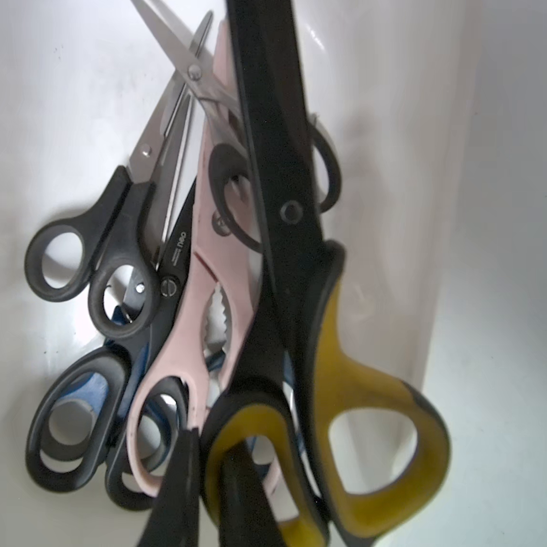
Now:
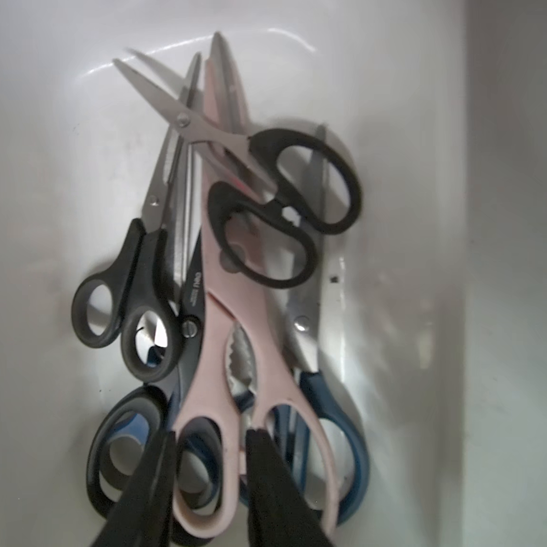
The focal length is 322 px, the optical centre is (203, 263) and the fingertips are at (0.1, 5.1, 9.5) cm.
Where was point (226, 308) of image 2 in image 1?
[210, 270]
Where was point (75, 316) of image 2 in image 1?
[30, 264]
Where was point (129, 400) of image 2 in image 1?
[91, 360]
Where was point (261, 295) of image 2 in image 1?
[246, 260]
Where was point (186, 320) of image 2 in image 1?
[166, 279]
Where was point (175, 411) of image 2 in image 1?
[139, 374]
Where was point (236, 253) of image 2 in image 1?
[232, 216]
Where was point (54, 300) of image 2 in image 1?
[5, 243]
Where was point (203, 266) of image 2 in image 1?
[193, 225]
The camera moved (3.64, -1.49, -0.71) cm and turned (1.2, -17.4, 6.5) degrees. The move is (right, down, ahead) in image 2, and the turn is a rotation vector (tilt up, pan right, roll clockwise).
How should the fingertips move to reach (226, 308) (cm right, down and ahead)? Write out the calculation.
Same point in image 1: (210, 270)
Lens distortion: small
Corrected for the turn = (210, 270) rotated by (-1.2, 17.4, -6.5) degrees = (313, 271)
Parallax in x = 313 - 226 = 87 px
Pixels from centre = 313 - 203 = 110 px
Depth = (focal length * move right - pixels from centre * move ahead) / parallax = (322 * 3.64 - 110 * (-0.71)) / 87 = (1172.08 - (-78.1)) / 87 = 1250.18 / 87 = 14.4 cm
Right of the camera = (x - centre x) * depth / focal length = (226 - 203) * 14.4 / 322 = 1.0 cm
Down from the camera = (y - centre y) * depth / focal length = (308 - 263) * 14.4 / 322 = 2.0 cm
Offset = (right, down, depth) - fingertips = (1.0, 2.0, 14.4) - (0.1, 5.1, 9.5) = (0.9, -3.1, 4.9) cm
Between the fingers? no
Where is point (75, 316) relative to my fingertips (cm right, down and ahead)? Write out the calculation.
Same point in image 1: (30, 264)
Lens distortion: small
Corrected for the turn = (30, 264) rotated by (-1.2, 17.4, -6.5) degrees = (142, 283)
Parallax in x = 142 - 75 = 67 px
Pixels from centre = 142 - 203 = -61 px
Depth = (focal length * move right - pixels from centre * move ahead) / parallax = (322 * 3.64 - (-61) * (-0.71)) / 67 = (1172.08 - 43.31) / 67 = 1128.77 / 67 = 16.8 cm
Right of the camera: about -6.7 cm
Down from the camera: about 2.6 cm
Offset = (right, down, depth) - fingertips = (-6.7, 2.6, 16.8) - (0.1, 5.1, 9.5) = (-6.8, -2.5, 7.3) cm
Between the fingers? no
